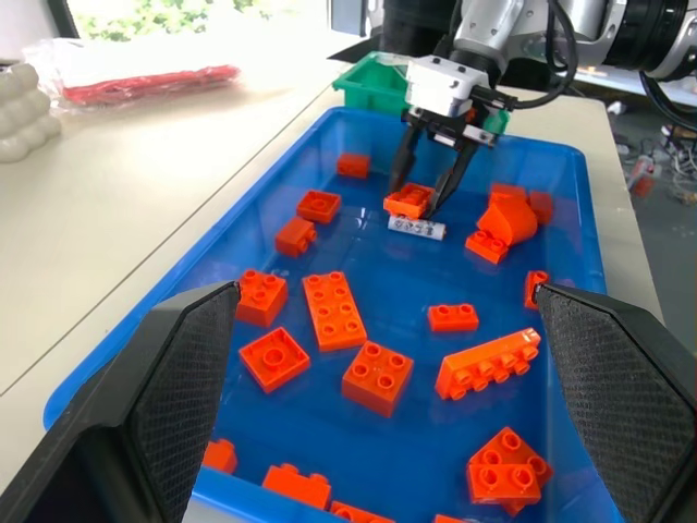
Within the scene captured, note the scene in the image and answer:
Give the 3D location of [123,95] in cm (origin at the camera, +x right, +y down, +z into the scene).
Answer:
(-28.5, -22.1, 53.3)

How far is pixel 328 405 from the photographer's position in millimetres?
229

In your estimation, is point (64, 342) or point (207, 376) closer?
point (207, 376)

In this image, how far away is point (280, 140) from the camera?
0.48m

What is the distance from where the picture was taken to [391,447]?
0.704 ft

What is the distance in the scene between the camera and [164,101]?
0.56 metres

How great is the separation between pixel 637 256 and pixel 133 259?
1.314 feet

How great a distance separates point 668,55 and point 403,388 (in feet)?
1.04

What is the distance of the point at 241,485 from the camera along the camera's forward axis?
5.89 inches

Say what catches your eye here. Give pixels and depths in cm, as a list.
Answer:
- battery (416, 228): 33.7 cm

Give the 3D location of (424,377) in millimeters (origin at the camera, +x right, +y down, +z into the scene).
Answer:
(43, 62, 245)

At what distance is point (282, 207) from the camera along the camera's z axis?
1.068 ft

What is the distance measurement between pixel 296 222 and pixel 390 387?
0.16 meters

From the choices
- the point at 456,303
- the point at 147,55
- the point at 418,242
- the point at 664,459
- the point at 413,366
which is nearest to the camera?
the point at 664,459

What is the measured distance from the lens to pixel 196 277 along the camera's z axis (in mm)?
235

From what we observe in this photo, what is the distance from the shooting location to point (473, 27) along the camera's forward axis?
30.9 cm

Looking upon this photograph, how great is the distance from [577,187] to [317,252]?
0.649ft

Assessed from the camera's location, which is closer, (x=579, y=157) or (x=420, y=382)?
(x=420, y=382)
